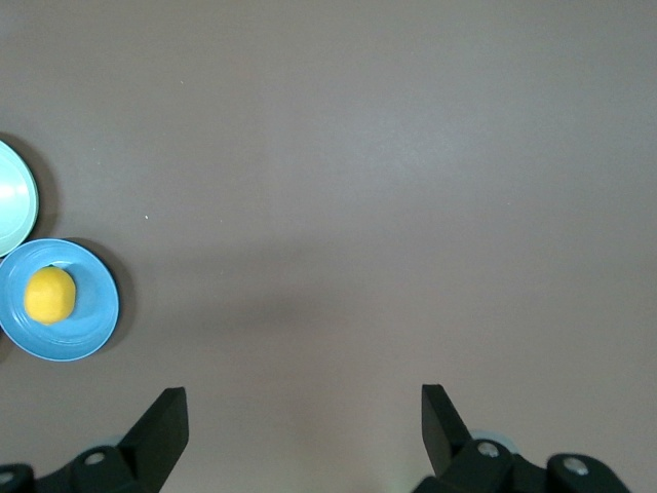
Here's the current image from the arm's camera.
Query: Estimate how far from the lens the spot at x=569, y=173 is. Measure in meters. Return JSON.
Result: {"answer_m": 0.589}
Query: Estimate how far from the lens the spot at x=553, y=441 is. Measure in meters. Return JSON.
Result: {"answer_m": 0.660}
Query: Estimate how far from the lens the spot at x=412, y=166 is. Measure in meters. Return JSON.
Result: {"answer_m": 0.593}
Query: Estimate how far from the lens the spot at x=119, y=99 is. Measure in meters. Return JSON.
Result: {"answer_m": 0.585}
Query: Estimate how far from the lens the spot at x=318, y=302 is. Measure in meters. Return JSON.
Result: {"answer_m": 0.630}
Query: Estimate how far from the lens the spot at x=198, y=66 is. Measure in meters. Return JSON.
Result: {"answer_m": 0.576}
